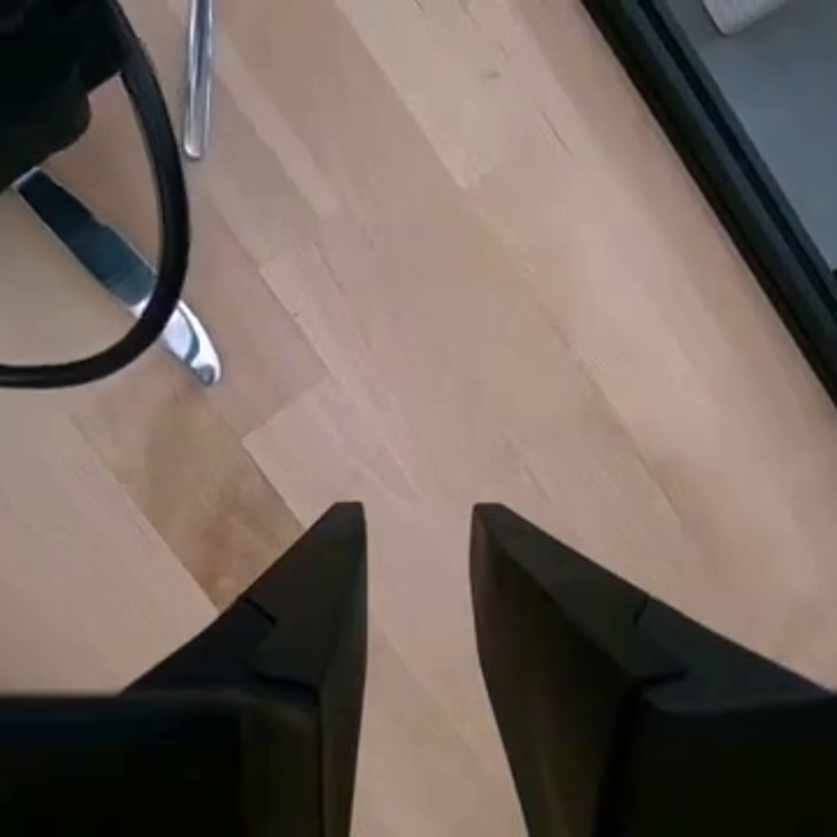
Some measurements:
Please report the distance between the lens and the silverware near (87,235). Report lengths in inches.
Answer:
11.7
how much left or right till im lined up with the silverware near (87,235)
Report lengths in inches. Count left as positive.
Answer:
+4.4
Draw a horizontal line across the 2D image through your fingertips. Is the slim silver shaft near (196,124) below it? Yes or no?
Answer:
No
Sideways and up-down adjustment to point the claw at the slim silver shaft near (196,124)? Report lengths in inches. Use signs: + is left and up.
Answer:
[+2.8, +2.4]
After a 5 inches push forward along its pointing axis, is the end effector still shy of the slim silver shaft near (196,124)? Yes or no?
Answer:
Yes
